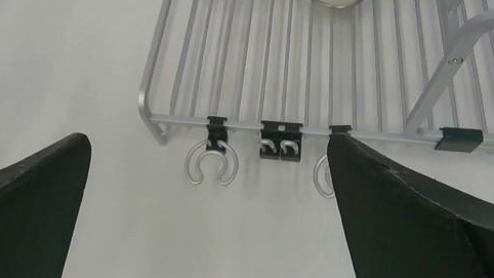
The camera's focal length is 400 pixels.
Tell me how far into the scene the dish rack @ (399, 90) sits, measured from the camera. 0.450 m
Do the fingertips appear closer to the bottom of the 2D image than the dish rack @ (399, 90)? yes
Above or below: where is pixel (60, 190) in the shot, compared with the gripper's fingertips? below
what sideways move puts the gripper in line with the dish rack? right 0.208 m
